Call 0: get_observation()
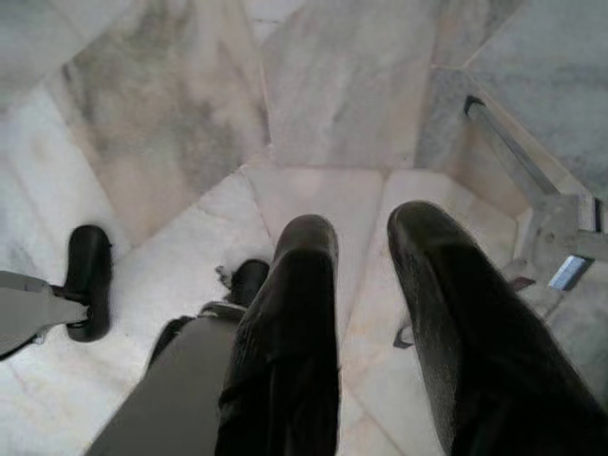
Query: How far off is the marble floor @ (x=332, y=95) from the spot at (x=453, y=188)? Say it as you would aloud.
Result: ten inches
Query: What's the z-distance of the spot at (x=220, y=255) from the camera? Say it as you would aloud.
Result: twenty-six inches
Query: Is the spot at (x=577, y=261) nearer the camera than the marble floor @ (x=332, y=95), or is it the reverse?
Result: the spot at (x=577, y=261)
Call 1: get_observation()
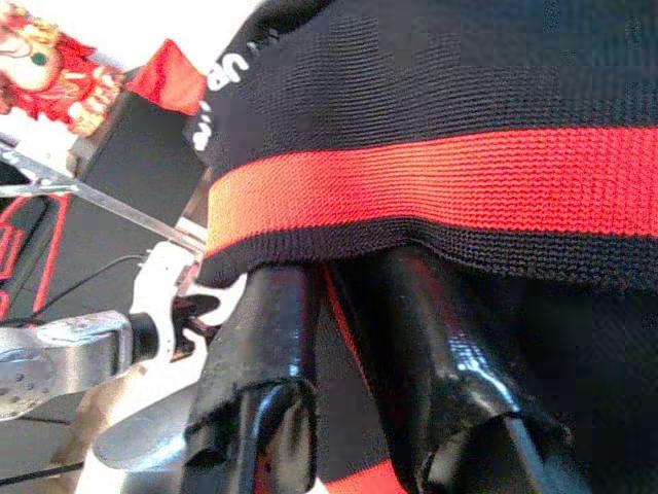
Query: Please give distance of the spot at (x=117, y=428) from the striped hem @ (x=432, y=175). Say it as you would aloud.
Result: sixteen inches
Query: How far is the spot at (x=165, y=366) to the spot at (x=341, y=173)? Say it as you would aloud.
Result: seventeen inches
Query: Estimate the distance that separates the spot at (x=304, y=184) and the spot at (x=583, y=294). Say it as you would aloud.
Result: two inches
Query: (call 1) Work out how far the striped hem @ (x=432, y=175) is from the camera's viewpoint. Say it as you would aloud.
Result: three inches
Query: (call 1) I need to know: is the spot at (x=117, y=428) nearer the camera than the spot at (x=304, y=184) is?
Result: no
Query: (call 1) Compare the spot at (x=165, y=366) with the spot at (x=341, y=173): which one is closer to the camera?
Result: the spot at (x=341, y=173)
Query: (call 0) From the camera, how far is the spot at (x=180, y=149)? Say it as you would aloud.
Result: twenty-five inches
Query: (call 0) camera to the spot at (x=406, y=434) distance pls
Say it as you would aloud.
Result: twenty-seven inches
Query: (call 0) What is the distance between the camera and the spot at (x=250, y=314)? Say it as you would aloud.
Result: three inches
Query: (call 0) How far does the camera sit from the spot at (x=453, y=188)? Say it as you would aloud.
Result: twenty-six inches
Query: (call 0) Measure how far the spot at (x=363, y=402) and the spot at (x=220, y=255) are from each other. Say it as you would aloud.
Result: fourteen inches
